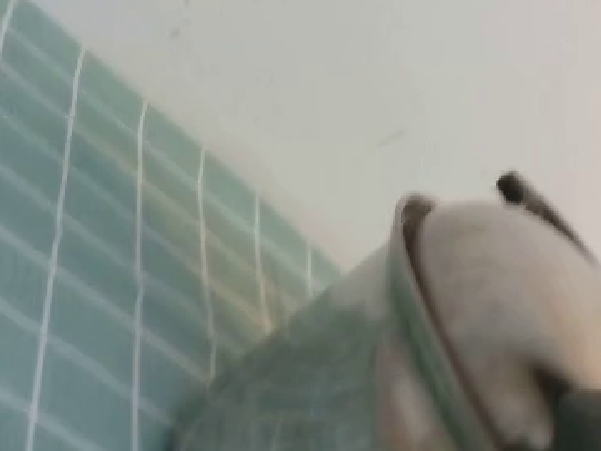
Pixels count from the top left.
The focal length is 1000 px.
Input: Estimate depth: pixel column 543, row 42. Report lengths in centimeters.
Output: Pixel column 543, row 42 sits about 64cm away.
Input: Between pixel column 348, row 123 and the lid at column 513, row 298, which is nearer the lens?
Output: The lid at column 513, row 298 is in front.
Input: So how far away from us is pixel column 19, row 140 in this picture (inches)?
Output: Close to 19in.
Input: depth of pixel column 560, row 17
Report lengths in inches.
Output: It's 25in away.
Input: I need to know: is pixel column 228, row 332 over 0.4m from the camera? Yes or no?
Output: Yes
